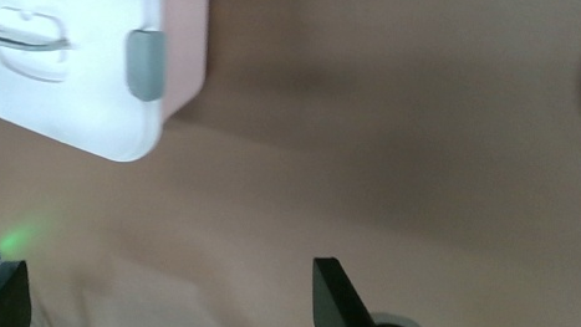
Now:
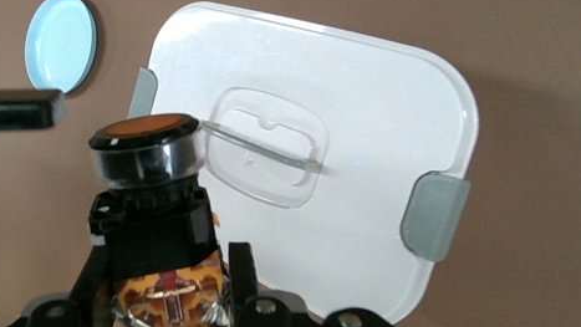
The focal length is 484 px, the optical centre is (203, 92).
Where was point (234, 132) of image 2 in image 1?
[8, 27]
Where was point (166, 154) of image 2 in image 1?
out of view
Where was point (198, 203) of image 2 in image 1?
moved
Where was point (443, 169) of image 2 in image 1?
[139, 27]
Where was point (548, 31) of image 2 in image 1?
out of view
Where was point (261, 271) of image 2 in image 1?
[61, 135]
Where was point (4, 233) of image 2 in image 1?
out of view
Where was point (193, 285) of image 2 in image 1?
out of view
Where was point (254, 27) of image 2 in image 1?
out of view
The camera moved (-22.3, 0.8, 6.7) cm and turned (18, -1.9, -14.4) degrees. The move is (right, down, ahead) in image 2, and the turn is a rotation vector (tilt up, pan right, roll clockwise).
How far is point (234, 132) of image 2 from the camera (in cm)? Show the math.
Same point in image 1: (8, 27)
Lens distortion: small
With the camera's turn undone = (8, 27) rotated by (-18, 1.9, 14.4) degrees = (31, 135)
Parallax in x = 31 - 234 = -203 px
Pixels from centre = 31 - 203 = -172 px
Depth = (focal length * move right - pixels from centre * move ahead) / parallax = (484 * (-22.3) - (-172) * 6.7) / (-203) = (-10793.2 - (-1152.4)) / (-203) = -9640.8 / (-203) = 47.5 cm
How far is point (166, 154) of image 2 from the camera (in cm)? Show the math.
Same point in image 1: out of view, so can't triangulate
Estimated depth ~ 13.5 cm
